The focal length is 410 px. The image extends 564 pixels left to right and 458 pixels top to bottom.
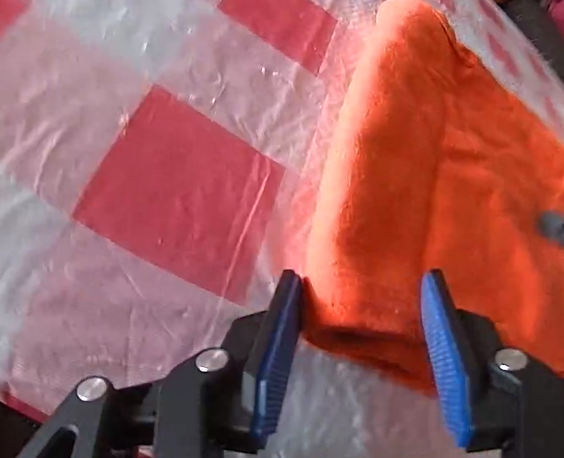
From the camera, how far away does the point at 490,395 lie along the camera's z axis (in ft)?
0.219

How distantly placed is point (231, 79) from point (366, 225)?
0.243 ft

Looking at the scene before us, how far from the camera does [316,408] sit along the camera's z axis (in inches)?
4.82

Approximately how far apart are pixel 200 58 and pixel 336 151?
63 millimetres

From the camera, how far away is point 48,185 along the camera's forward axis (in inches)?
4.00

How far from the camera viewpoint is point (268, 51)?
0.541ft

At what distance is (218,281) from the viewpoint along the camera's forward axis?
122 millimetres

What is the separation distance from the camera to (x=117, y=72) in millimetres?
123

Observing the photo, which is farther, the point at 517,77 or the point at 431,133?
the point at 517,77

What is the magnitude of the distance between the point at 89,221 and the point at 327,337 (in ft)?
0.254

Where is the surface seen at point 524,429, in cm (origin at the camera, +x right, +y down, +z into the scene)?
(3.7, 3.5, 5.4)

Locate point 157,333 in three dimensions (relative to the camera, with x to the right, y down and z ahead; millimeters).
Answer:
(-34, 28, 107)

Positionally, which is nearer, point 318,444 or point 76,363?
point 76,363

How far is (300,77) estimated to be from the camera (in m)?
0.170

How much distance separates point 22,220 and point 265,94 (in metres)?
0.102

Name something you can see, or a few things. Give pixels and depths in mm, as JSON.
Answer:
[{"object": "pants", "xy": [435, 170], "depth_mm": 180}]

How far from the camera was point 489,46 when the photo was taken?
35.1 cm

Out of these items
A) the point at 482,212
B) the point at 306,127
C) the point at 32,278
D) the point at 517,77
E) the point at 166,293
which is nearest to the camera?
the point at 32,278
